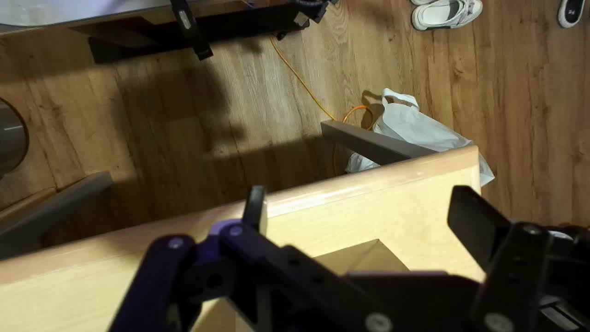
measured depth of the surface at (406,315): 8.2 cm
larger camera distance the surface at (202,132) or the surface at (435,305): the surface at (202,132)
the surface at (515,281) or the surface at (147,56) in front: the surface at (515,281)
